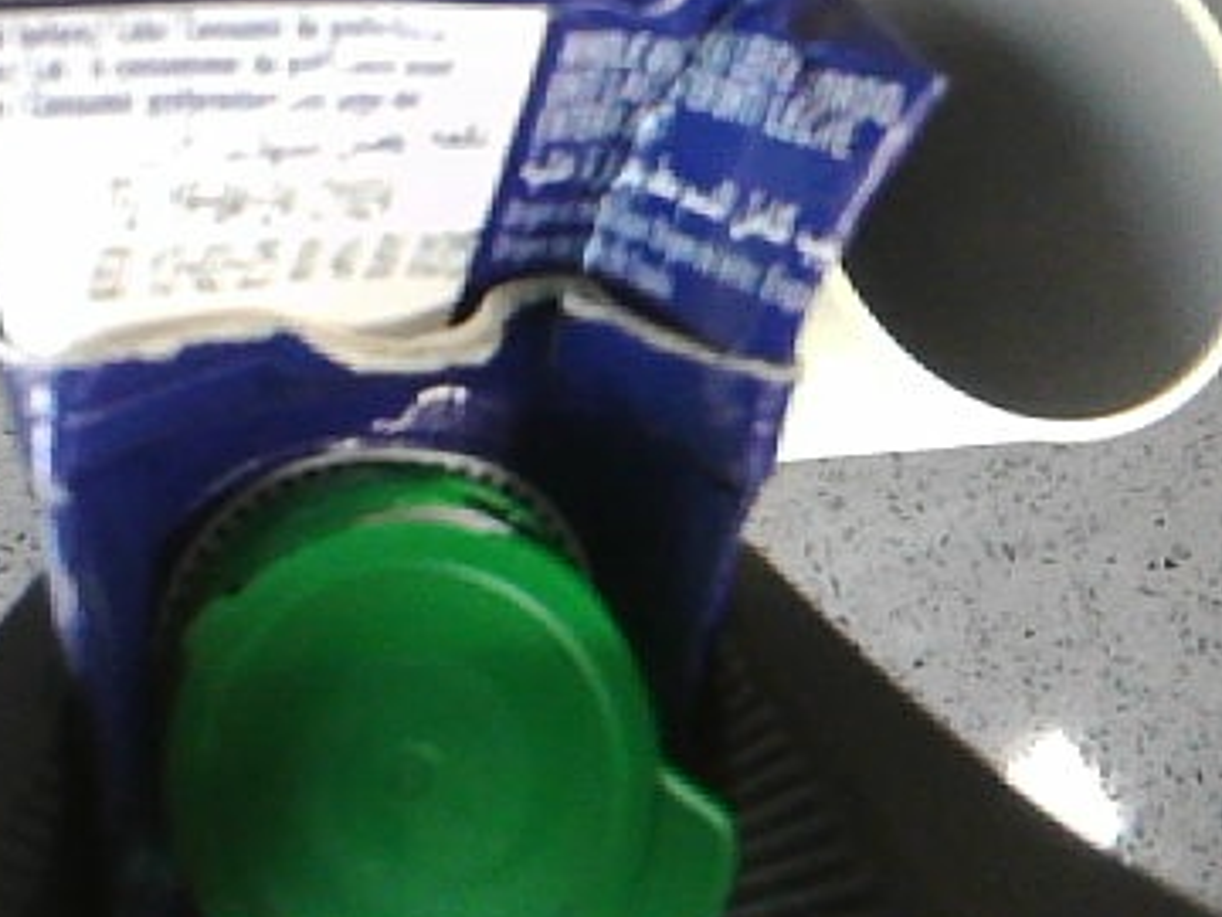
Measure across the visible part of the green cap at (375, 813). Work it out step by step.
Real span ≈ 2.6 cm
Opposite edges: (205, 912), (634, 664)
Apparent span = √((634 − 205)² + (912 − 664)²) = 496 px
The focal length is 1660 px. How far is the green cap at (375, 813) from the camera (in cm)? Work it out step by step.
Distance from the camera = focal length × real span ÷ apparent span = 1660 × 2.6 ÷ 496 = 8.7 cm
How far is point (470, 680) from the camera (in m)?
0.088
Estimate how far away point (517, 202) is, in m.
0.095
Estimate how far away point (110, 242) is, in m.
0.085
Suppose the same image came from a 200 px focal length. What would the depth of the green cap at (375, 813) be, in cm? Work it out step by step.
Distance from the camera = focal length × real span ÷ apparent span = 200 × 2.6 ÷ 496 = 1.0 cm
